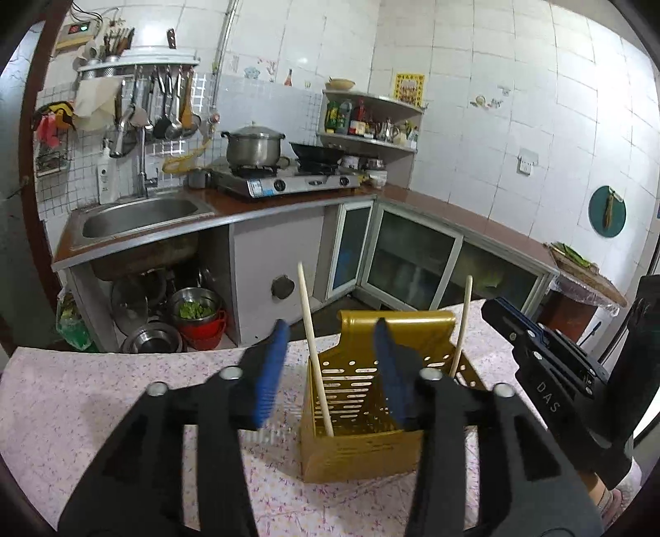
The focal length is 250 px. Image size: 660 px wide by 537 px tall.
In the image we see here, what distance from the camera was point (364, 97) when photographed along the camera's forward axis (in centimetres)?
147.3

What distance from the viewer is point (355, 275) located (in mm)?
1666

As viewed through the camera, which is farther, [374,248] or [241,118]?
[374,248]

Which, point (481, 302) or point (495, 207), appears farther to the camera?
point (495, 207)

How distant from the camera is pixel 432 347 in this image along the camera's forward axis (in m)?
0.207

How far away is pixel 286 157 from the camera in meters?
1.459

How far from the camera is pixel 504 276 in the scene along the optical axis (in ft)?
3.648

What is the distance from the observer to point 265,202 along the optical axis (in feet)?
3.088

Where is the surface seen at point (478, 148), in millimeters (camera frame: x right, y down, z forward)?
(1030, -797, 1415)

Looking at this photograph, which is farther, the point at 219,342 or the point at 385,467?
the point at 219,342

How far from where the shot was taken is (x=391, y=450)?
0.502 ft

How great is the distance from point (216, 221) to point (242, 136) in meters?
0.416

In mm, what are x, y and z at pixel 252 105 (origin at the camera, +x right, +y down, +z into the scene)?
(-436, -890, 1198)

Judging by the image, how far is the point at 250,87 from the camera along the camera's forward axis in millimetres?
1124

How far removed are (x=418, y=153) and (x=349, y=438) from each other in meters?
1.970

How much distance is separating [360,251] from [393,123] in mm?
1026

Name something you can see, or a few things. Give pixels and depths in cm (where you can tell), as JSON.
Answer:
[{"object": "pink floral tablecloth", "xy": [83, 413]}, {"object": "pot", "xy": [251, 149], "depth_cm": 94.4}, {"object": "steel sink", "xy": [136, 215], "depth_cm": 72.3}, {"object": "gold slotted utensil holder", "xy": [359, 413], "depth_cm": 24.9}]

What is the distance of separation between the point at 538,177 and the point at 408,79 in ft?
3.989
